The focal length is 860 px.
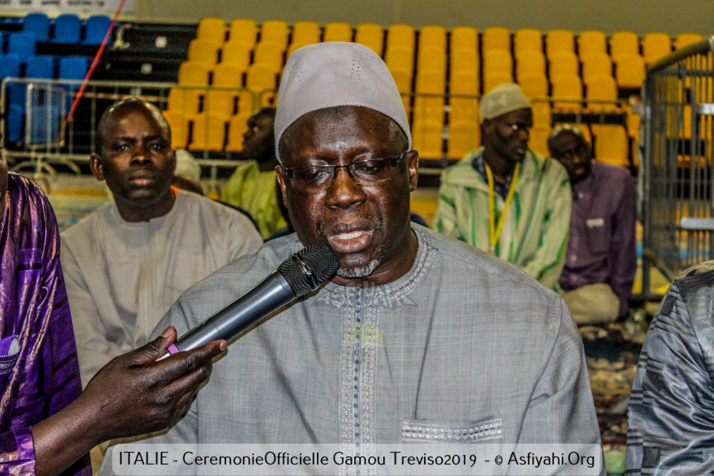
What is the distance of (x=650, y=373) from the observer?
70.6 inches

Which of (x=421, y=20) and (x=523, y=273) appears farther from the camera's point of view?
(x=421, y=20)

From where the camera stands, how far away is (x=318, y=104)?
6.00 ft

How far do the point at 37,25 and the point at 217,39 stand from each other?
3.22 metres

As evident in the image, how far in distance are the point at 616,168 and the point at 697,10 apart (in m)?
8.25

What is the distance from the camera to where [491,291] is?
191cm

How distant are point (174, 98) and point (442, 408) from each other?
10782 millimetres

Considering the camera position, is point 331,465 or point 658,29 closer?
point 331,465

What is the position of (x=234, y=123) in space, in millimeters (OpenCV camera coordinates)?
(-1641, -1531, 11484)

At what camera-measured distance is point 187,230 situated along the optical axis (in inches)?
141

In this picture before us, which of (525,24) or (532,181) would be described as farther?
(525,24)

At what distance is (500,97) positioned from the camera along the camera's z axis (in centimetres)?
515

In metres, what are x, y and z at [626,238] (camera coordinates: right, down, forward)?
(2.05, 0.00, 6.50)

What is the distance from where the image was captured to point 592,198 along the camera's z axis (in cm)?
648

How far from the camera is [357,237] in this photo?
1825 mm

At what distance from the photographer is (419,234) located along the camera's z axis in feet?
6.70

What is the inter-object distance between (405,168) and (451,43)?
1225 cm

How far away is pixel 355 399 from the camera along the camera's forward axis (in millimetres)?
1827

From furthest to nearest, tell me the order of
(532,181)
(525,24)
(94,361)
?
(525,24)
(532,181)
(94,361)

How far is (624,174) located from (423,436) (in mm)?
5222

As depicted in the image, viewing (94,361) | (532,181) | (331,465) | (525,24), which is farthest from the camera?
(525,24)

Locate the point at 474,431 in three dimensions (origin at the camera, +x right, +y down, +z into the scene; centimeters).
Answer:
(24, 40, 176)

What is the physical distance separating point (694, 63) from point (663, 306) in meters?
3.54
